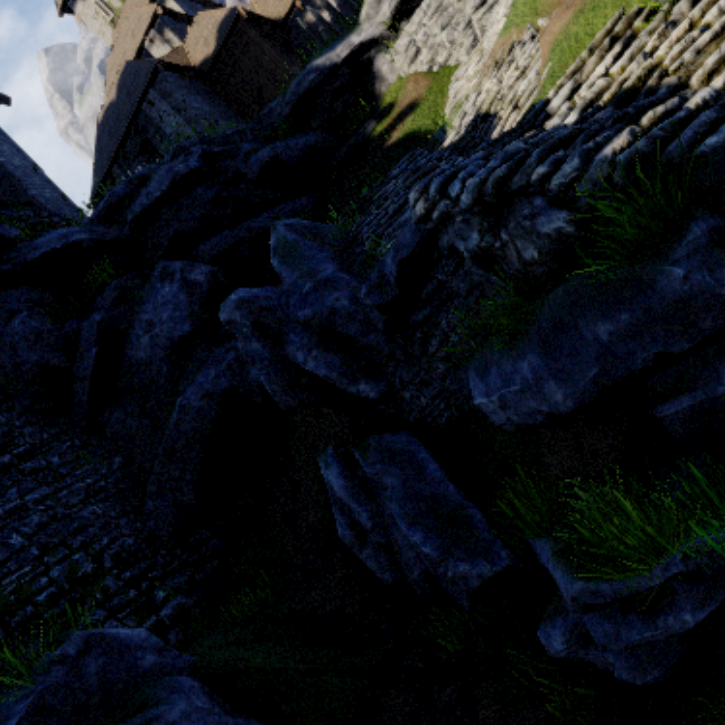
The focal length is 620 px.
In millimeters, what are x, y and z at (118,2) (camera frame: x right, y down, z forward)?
(-14628, -21595, 41130)

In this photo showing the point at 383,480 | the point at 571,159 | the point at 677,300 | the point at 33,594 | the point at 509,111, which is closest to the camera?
the point at 677,300

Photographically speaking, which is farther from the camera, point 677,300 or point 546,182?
point 546,182

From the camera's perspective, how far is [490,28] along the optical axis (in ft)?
53.6

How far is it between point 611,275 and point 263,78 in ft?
86.2

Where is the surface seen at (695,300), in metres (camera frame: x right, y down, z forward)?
(2.53, -0.45, 4.60)

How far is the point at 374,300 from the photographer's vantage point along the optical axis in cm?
917

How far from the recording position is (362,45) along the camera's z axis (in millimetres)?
20108

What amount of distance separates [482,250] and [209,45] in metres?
26.0

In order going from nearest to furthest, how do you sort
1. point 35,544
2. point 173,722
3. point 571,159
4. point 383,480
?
point 571,159 < point 173,722 < point 383,480 < point 35,544

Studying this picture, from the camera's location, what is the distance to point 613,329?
5302 millimetres

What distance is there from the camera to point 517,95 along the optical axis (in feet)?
33.8

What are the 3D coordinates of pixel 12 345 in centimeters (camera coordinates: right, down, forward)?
(-809, -30, 1508)

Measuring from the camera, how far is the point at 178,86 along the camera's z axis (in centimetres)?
2723

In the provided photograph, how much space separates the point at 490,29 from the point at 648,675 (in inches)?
604

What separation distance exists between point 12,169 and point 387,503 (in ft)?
61.3

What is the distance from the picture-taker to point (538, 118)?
331 inches

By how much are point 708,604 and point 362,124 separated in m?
18.2

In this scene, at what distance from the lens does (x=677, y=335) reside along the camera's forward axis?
15.8 feet

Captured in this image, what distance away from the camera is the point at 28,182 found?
70.2 feet

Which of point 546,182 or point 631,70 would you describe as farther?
point 631,70

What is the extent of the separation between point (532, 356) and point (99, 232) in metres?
14.7

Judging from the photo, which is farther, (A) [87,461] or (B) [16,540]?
(A) [87,461]
